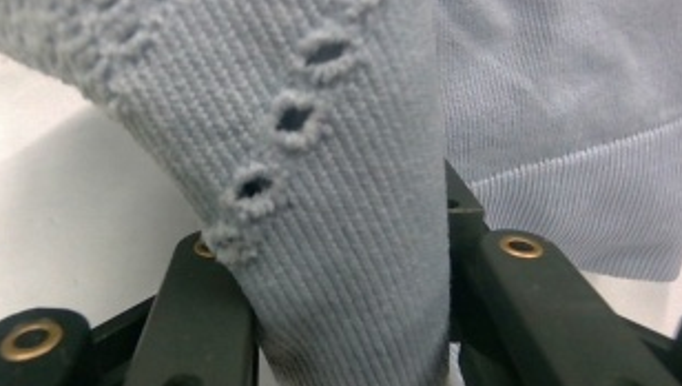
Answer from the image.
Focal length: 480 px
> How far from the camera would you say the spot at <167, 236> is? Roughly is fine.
In camera coordinates, the spot at <167, 236> has a depth of 7 inches.
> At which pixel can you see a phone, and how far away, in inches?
I'd need a view that shows the phone, and this one doesn't.
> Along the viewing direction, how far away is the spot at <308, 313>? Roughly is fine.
The distance between the lens and the spot at <308, 313> is 3 inches.
